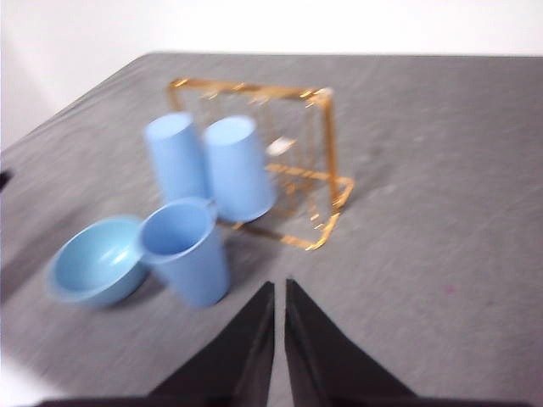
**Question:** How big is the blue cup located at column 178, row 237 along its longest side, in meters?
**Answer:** 0.125m

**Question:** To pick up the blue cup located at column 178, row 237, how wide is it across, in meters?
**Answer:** 0.079m

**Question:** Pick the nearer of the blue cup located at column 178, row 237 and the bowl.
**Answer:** the blue cup

